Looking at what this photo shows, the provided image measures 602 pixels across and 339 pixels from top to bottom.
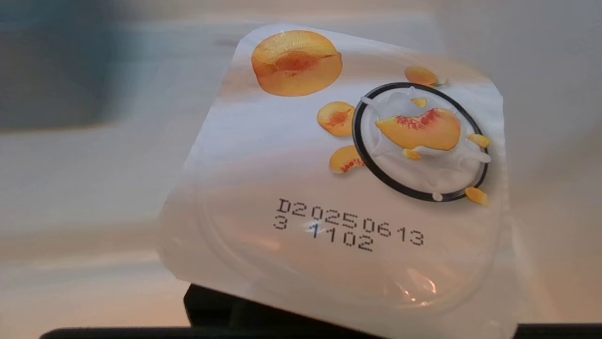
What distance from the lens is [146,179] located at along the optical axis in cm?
17.5

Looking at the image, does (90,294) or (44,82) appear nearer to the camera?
(90,294)

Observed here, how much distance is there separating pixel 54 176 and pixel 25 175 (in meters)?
0.017

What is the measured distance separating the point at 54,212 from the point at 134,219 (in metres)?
0.045

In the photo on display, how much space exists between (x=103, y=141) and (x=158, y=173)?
4.3cm

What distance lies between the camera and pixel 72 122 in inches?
7.35

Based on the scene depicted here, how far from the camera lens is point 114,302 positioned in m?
0.153

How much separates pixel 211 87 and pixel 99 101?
2.79 inches

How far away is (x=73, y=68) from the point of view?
19.7 centimetres

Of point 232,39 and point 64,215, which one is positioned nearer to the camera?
point 64,215

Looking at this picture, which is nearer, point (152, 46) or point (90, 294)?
point (90, 294)

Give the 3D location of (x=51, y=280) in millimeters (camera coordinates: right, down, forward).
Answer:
(-129, 57, 155)

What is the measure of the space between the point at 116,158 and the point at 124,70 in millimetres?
61

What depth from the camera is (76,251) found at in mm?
161

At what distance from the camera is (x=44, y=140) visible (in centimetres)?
18.4

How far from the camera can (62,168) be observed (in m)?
0.178

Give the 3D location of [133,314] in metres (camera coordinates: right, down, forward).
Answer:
(-0.084, 0.073, 0.152)

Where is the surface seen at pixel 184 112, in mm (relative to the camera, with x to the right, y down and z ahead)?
(-73, -36, 190)

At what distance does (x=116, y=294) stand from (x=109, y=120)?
104mm

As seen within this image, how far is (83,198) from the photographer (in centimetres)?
17.1

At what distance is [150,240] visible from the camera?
16.4cm
